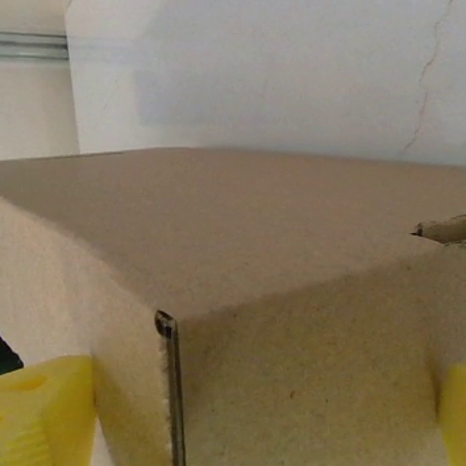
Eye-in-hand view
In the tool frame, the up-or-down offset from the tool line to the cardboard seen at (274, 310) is 25 millimeters up.
